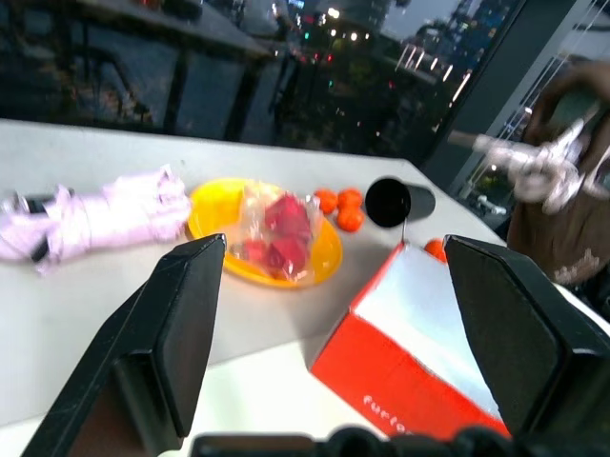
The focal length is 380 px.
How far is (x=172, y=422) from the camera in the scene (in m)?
0.07

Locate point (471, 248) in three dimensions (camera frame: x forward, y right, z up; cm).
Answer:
(9.0, 4.1, -0.5)

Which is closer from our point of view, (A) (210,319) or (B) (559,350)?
(B) (559,350)

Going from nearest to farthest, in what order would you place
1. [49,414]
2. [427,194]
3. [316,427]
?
1. [49,414]
2. [316,427]
3. [427,194]

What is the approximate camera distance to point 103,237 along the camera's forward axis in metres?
0.32

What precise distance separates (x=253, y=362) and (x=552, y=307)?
281 mm

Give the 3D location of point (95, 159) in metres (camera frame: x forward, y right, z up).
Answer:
(0.450, -0.252, 0.084)

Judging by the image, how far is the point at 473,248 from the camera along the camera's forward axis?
89mm

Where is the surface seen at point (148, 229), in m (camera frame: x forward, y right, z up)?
(0.351, -0.146, -0.001)

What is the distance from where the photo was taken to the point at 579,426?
0.06m

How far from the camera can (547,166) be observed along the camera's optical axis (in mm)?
313

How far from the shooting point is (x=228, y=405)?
0.908ft

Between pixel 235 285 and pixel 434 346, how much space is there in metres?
0.20

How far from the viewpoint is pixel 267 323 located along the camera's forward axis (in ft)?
1.17

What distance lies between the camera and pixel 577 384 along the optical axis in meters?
0.06

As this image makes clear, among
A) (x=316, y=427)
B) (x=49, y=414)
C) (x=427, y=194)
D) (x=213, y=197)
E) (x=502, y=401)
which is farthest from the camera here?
(x=427, y=194)

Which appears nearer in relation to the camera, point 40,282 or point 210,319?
point 210,319

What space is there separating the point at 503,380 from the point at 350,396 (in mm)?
263

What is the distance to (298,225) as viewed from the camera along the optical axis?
1.428 ft

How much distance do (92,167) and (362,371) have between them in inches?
14.81

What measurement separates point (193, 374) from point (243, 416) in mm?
229

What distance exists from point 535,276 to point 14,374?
299 millimetres

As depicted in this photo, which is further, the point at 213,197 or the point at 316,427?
the point at 213,197
